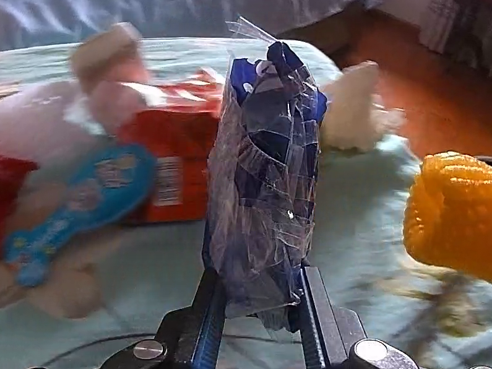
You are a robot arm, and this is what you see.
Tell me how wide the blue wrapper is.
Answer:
That'd be about 3.3 cm.
